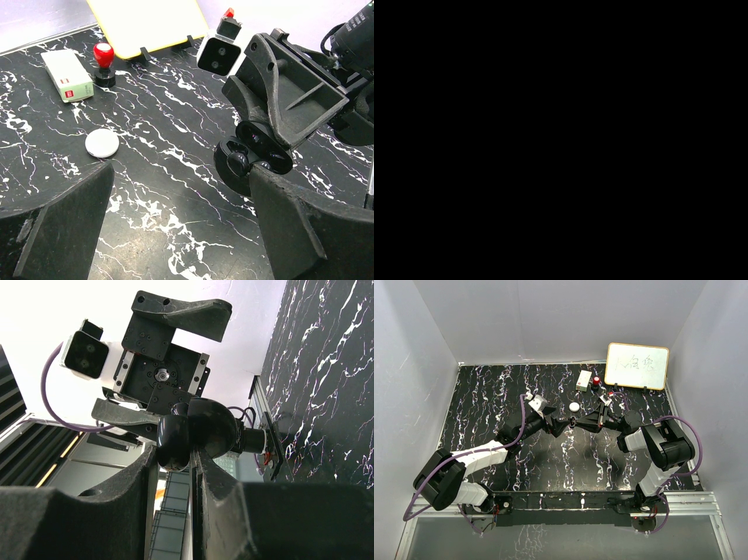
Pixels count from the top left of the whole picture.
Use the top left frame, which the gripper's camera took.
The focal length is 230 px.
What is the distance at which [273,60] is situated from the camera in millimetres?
194

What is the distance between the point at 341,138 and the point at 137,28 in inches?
17.56

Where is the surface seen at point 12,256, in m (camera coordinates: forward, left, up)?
(0.064, 0.048, -0.033)

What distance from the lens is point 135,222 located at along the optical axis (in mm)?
303

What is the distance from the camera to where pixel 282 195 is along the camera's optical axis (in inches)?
3.86

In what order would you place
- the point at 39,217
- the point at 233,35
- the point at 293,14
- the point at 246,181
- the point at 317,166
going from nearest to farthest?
the point at 39,217
the point at 246,181
the point at 233,35
the point at 317,166
the point at 293,14

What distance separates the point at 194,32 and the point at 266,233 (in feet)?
1.907

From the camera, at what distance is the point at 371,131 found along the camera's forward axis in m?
0.256

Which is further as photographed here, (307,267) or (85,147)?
(85,147)

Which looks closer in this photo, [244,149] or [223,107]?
[244,149]

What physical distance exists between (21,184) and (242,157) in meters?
0.298

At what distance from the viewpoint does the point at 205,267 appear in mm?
286

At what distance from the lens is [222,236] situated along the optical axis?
31.6 centimetres

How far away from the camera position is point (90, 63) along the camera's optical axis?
486mm

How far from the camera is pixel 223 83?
54.2cm

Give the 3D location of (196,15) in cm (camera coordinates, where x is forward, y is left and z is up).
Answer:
(61.3, -3.7, 34.0)

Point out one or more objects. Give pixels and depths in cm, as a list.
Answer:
- white-green box [67, 74]: 39.3 cm
- red-topped stamp [104, 57]: 40.1 cm
- yellow-framed whiteboard [146, 23]: 52.0 cm
- white round puck [102, 142]: 34.9 cm
- case [265, 152]: 16.1 cm

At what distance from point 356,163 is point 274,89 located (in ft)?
1.372
